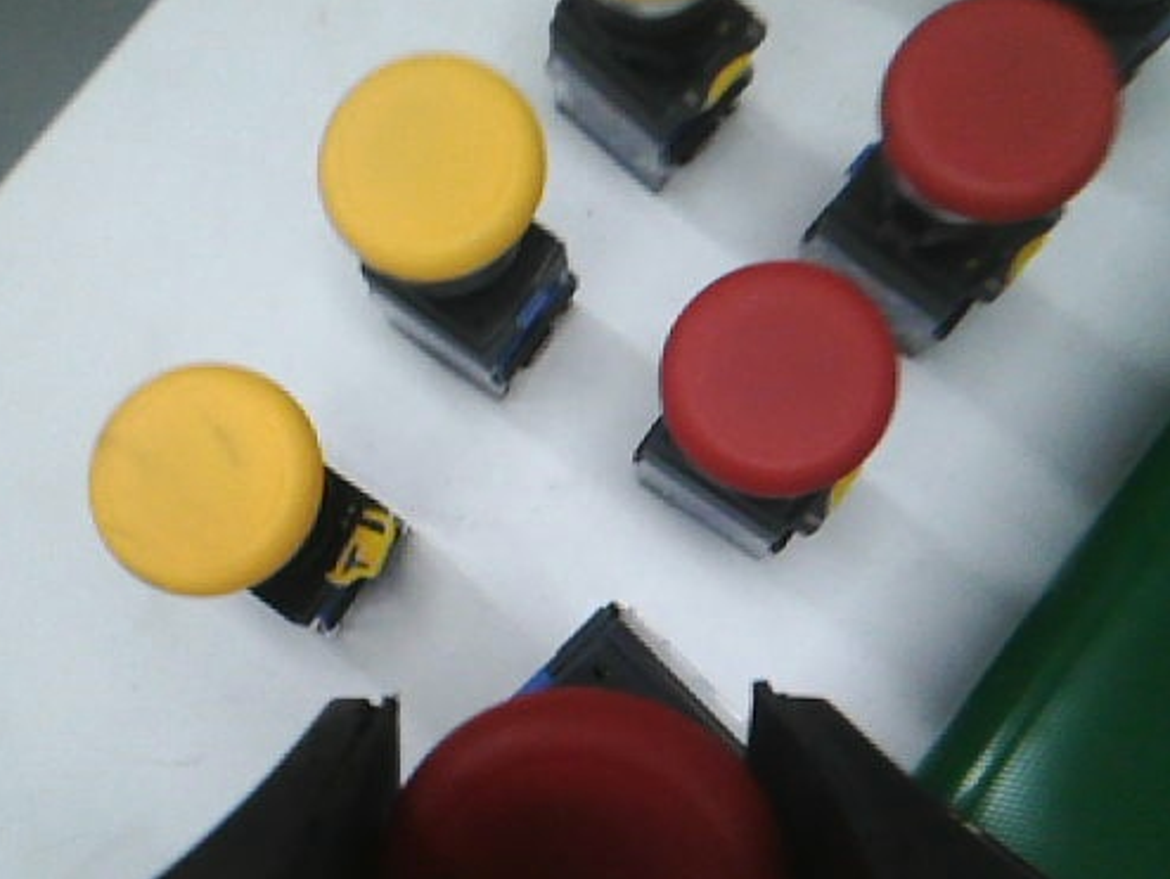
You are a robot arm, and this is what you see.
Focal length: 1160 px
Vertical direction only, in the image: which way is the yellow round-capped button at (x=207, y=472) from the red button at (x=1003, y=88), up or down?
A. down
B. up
A

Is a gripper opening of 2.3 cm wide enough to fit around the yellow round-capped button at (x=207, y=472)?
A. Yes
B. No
B

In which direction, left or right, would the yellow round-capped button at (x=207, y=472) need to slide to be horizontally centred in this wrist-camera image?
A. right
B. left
A

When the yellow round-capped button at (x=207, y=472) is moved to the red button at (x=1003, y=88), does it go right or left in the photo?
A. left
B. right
B

